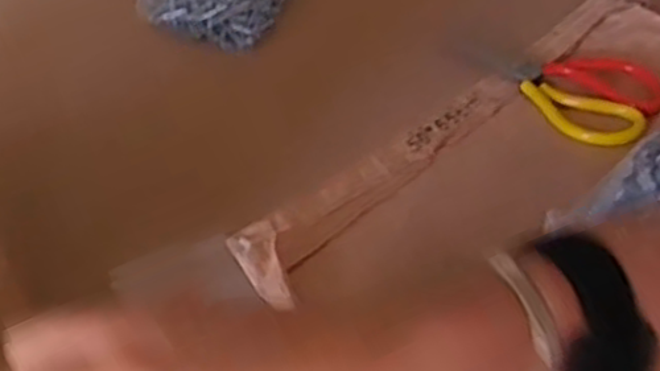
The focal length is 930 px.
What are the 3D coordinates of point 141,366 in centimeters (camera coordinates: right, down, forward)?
(-5.7, 5.5, 28.4)

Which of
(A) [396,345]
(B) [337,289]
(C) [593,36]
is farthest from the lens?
(C) [593,36]

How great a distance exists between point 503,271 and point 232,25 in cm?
69.7

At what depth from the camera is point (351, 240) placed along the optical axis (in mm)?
754

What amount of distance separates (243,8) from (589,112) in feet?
1.203

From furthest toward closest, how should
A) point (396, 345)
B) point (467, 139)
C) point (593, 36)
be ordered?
1. point (593, 36)
2. point (467, 139)
3. point (396, 345)

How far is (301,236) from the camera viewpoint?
0.756 m

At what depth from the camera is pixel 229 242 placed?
73.3 cm

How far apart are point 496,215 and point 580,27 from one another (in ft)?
1.007

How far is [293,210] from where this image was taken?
2.517ft

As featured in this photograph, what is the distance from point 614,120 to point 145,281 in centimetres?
42.8

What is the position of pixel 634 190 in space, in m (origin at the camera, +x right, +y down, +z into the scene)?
(0.240, 0.004, 0.717)

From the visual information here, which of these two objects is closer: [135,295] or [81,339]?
[81,339]

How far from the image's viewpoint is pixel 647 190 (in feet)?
2.336

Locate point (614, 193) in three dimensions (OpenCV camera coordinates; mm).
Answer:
(230, 6, 735)

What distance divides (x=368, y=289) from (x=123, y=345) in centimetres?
43.3

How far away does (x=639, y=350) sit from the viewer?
0.313m

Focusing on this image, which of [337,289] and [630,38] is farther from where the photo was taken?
[630,38]

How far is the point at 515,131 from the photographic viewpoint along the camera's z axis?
32.83 inches

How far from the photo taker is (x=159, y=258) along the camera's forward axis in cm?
74.2

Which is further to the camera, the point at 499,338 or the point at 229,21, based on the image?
the point at 229,21

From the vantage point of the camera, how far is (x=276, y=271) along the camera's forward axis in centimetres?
72.0

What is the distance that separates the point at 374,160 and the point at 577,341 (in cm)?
51.7
